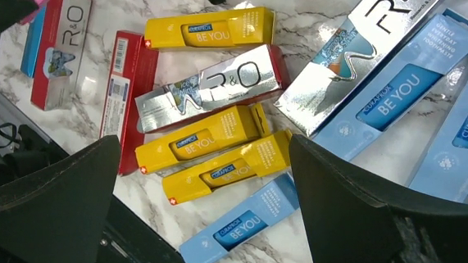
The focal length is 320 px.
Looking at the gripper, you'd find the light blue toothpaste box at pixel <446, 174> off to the right in this shot.
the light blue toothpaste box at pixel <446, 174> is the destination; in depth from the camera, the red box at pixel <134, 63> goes closer
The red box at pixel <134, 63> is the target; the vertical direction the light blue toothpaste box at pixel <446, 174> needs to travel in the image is up.
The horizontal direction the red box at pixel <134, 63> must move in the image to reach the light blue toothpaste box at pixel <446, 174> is right.
